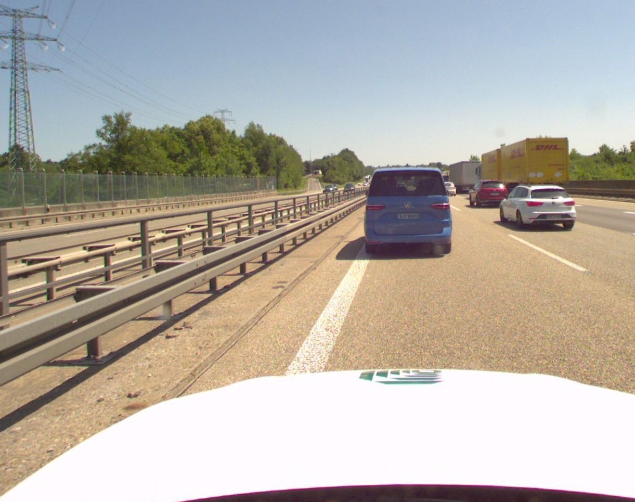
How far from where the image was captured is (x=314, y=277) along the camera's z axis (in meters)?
8.51

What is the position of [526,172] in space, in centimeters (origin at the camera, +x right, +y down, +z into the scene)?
(1253, -446, 2816)

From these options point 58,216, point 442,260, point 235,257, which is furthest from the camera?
point 58,216

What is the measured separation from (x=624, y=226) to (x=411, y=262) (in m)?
9.61

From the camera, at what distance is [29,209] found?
117 ft

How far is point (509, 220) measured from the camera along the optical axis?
735 inches

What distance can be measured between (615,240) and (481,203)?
639 inches

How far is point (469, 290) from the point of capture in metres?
6.97

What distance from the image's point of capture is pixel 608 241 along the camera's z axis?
11717mm

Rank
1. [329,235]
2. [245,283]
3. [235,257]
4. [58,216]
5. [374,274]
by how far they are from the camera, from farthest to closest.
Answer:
[58,216]
[329,235]
[374,274]
[245,283]
[235,257]

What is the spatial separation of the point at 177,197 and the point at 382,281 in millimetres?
51815

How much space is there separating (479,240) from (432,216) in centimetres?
308

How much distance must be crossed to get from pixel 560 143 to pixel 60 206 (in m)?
34.1

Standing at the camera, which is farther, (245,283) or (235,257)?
(245,283)

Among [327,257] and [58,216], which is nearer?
[327,257]

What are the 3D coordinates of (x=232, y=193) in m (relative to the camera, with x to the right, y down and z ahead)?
(-11.58, -8.24, 74.56)

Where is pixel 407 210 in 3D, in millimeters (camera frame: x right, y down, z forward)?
(1917, -806, 10241)

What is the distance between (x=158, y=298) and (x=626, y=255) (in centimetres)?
893

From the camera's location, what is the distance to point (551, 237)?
1289 centimetres

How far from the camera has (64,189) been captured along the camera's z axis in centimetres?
3911

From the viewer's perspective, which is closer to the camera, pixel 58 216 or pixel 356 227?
pixel 356 227

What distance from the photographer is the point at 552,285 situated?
6.98m

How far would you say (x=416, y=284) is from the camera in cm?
761
